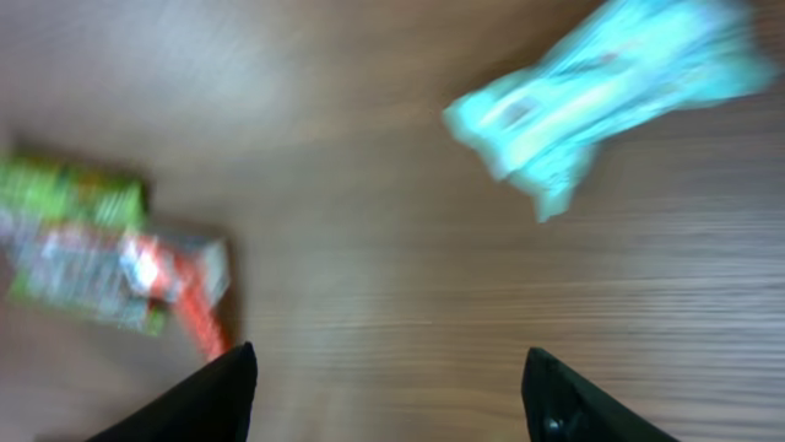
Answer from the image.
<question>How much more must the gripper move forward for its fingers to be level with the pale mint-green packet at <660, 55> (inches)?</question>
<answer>About 4.4 in.</answer>
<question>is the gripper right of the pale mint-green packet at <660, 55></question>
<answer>no</answer>
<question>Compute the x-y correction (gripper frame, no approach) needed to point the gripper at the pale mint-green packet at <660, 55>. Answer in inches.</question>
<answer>4.6 in right and 2.6 in up.</answer>
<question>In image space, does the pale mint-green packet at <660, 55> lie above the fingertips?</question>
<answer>Yes.</answer>
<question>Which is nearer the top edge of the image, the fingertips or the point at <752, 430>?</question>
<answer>The fingertips.</answer>
